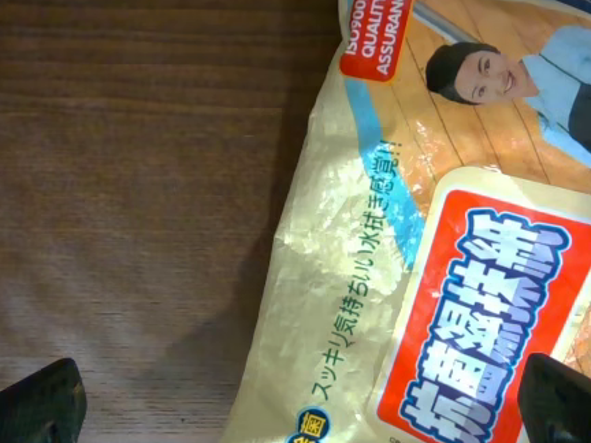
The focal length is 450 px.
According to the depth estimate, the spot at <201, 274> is 17.8 centimeters from the camera.
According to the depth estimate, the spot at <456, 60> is 11.7 centimeters from the camera.
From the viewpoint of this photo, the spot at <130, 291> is 18.2 centimeters away.
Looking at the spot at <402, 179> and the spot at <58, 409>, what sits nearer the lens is the spot at <58, 409>.
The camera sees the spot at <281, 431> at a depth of 14.9 centimeters.
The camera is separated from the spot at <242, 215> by 17.0 centimeters.
